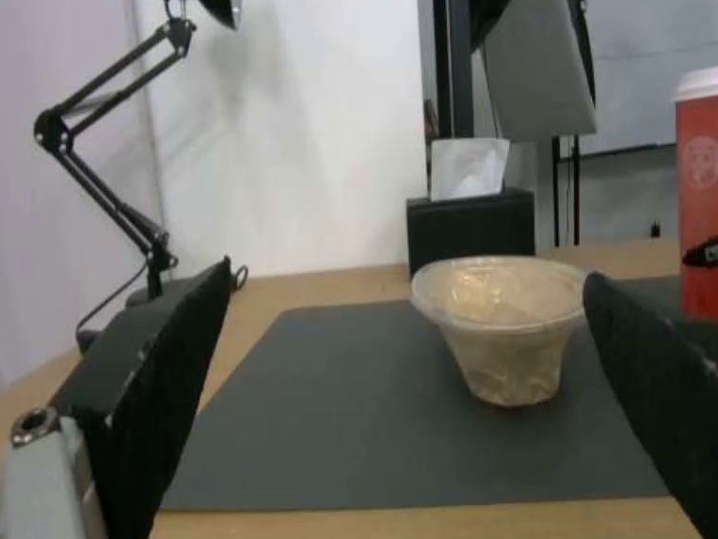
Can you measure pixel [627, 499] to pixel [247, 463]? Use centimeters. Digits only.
25.5
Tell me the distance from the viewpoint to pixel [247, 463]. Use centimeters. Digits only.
34.1
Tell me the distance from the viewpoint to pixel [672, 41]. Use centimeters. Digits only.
230.6
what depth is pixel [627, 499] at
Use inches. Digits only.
10.2
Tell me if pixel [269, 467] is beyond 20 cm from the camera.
Yes
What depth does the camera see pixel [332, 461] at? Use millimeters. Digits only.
331
